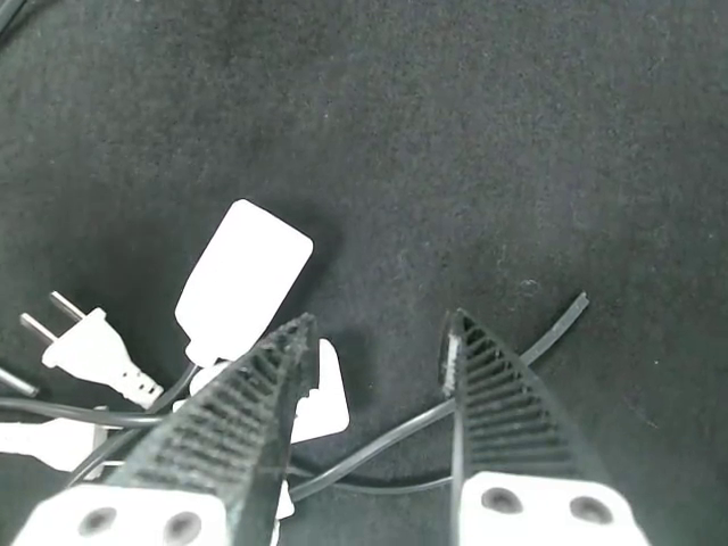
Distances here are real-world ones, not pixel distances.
What distance separates the spot at (264, 402) from the spot at (348, 183)? Roughly is fine.
=> About 4 inches.
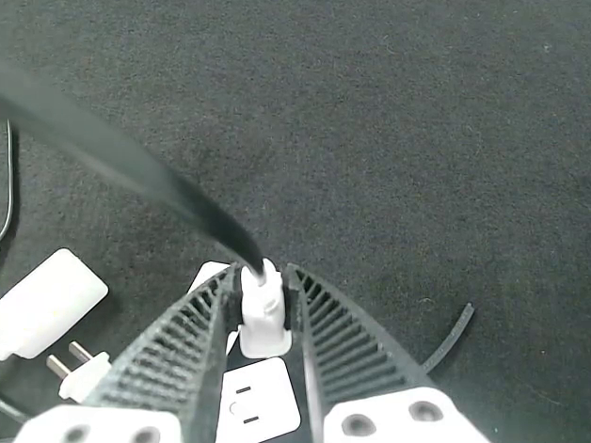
What distance separates the outlet block at pixel (257, 397) from the white plug at pixel (261, 325)? Roughly is fine.
=> About 3 inches.
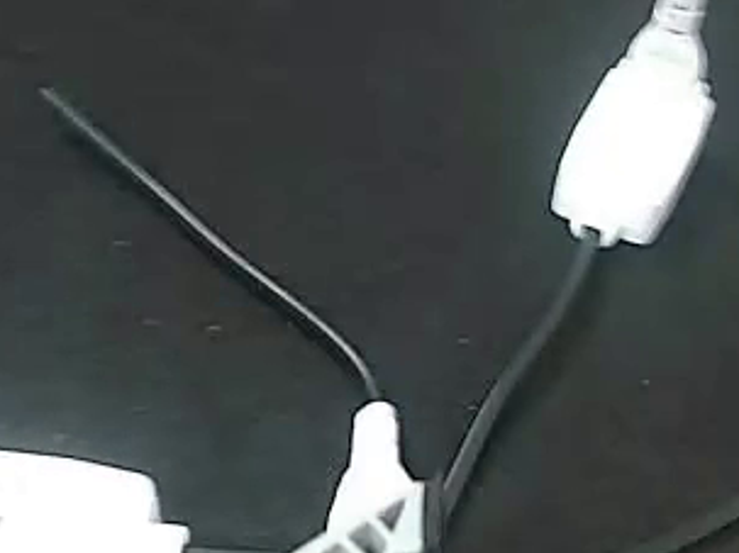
What distance separates the spot at (525, 437) from the spot at (135, 500)? Roughly is fine.
=> About 3 inches.
